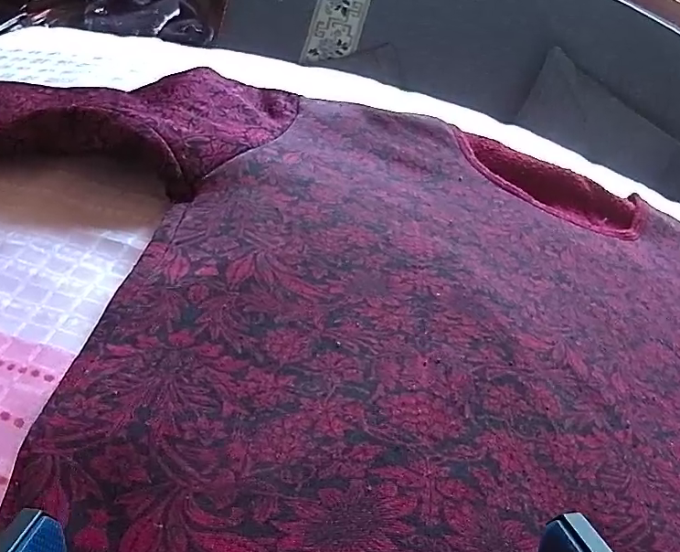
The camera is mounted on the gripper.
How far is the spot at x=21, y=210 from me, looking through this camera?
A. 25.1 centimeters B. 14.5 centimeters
A
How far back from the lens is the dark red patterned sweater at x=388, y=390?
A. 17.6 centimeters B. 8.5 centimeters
A
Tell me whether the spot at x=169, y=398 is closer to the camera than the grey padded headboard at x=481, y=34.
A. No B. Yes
B
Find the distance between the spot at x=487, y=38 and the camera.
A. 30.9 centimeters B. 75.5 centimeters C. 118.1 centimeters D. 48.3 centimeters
C
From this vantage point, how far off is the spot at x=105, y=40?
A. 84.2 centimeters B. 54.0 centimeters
B
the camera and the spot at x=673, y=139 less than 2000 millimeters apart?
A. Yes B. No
A
